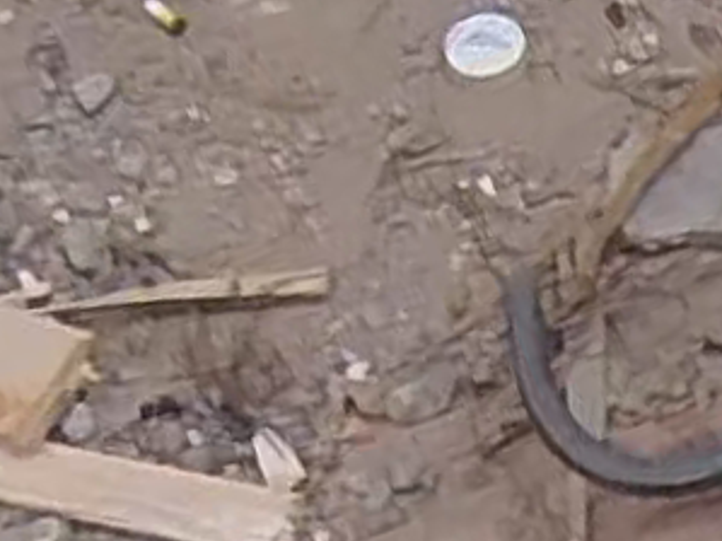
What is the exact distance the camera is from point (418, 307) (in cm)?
69.1

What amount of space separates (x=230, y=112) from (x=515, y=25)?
0.478 feet

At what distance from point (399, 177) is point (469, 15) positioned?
0.312ft

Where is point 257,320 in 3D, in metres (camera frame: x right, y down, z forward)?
(-0.045, 0.022, 0.698)

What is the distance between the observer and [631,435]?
610 millimetres

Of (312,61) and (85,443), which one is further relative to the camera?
(312,61)

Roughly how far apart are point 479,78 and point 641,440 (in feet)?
0.721

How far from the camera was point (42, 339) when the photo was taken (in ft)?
2.260

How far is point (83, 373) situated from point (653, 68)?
0.970 ft

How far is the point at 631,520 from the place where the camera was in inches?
22.26

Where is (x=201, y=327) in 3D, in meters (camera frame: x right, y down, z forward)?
(-0.069, 0.025, 0.702)

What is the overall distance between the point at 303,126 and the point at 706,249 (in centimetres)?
21.0

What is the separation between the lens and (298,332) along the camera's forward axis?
2.274ft

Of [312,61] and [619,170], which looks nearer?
[619,170]

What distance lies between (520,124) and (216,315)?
6.60 inches

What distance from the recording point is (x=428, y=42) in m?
0.772

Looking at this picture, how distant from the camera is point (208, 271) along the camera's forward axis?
0.721m

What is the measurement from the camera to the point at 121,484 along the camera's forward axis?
65.2 cm

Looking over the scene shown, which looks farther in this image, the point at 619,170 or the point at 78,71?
the point at 78,71

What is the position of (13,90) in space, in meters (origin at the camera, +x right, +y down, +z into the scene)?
(-0.173, -0.091, 0.812)

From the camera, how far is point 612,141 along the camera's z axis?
0.715 metres
